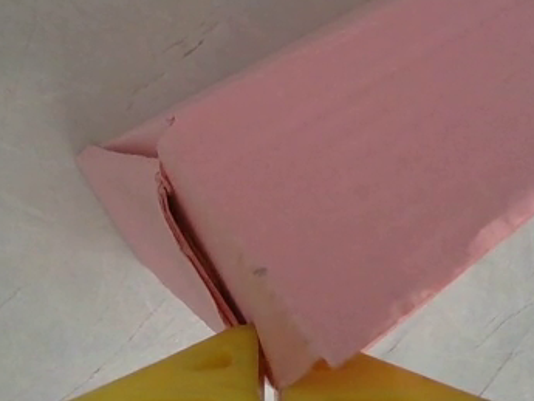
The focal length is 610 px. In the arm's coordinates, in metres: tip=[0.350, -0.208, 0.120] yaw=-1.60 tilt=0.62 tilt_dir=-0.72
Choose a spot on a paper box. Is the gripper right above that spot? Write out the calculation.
Paper box: at (458, 147)
Spot straight below the gripper: (132, 256)
Gap right in the picture ≈ 0.024 m
Gap up in the picture ≈ 0.033 m
Picture right, in the arm's axes = (cos(yaw), sin(yaw)) = (cos(-1.60), sin(-1.60)) = (-0.029, -1.000)
Picture up, in the arm's axes = (-sin(yaw), cos(yaw)) = (1.000, -0.029)
Move = gap right · picture right + gap up · picture up = 0.024 · (-0.029, -1.000) + 0.033 · (1.000, -0.029) = (0.032, -0.025) m
Goal = tip + move = (0.350, -0.208) + (0.032, -0.025) = (0.382, -0.233) m
Length of the move = √(0.032² + (-0.025)²) = 0.041 m
Lined up (within 0.02 m)? 0.041 ≥ 0.02, so no
